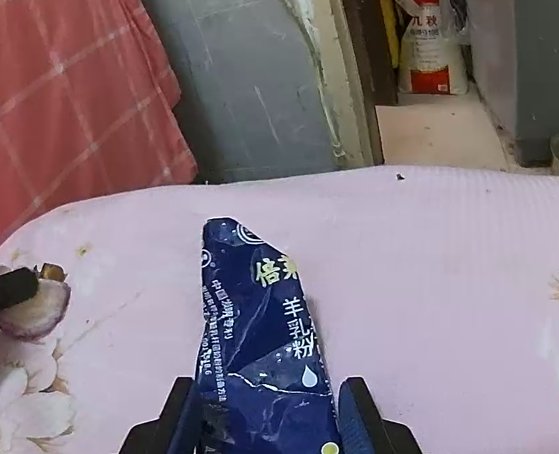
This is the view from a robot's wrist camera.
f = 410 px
[INFO] camera range to the sack at <429, 35> (inches): 50.0
[INFO] measured depth of the crumpled dark blue food packet at <261, 344> (inches): 5.0
[INFO] farther item, the spot at <36, 10> vs the spot at <296, 291>: spot at <36, 10>
[INFO] the spot at <318, 322> vs the spot at <517, 435> depth delta (inches): 2.1
[INFO] d(the spot at <517, 435>, the crumpled dark blue food packet at <261, 344>) (inches): 3.4
[INFO] straight-line distance the spot at <34, 203> to the sack at <429, 35> (inches): 52.9
[INFO] farther from viewpoint the spot at <237, 232> vs the spot at <486, 96>: spot at <486, 96>
[INFO] the spot at <34, 203> depth estimate (inches): 15.2
